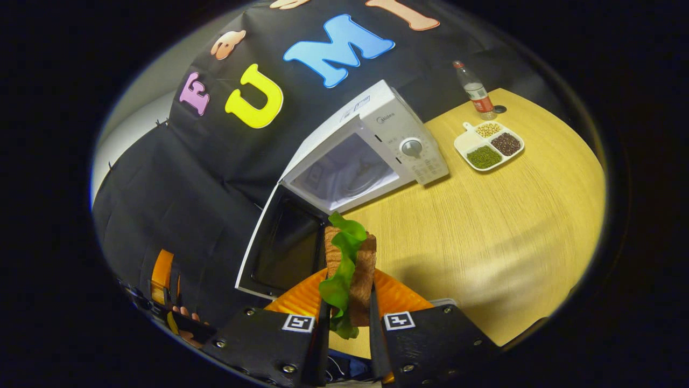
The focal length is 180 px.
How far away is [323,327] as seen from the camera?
0.065m

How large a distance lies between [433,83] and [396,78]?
138mm

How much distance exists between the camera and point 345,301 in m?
0.097

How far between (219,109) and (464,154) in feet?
3.446

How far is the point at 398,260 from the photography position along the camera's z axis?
33.1cm

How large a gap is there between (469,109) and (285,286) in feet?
2.649

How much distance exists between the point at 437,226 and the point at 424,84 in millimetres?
555

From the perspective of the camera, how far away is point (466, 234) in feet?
0.846

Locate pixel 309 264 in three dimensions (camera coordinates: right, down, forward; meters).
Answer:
(-0.091, 0.183, 0.378)

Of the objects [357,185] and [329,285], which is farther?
[357,185]

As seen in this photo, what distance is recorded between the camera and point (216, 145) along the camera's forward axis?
0.745 metres

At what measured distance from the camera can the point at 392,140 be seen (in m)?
0.308

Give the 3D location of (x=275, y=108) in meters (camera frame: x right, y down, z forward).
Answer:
(-0.301, -0.428, 0.587)

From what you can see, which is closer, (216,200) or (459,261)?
(459,261)

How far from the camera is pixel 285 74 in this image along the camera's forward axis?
47.1 cm

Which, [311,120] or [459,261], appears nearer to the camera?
[459,261]

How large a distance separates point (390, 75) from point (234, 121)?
2.421 ft

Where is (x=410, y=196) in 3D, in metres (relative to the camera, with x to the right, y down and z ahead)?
(0.165, -0.004, 0.419)

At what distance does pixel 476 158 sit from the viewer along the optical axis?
1.053 ft

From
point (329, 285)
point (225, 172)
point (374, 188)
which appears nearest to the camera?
point (329, 285)

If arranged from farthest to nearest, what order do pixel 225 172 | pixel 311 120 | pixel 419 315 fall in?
pixel 225 172 > pixel 311 120 > pixel 419 315

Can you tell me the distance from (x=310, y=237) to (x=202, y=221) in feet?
3.863

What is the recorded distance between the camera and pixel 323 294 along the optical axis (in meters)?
0.093
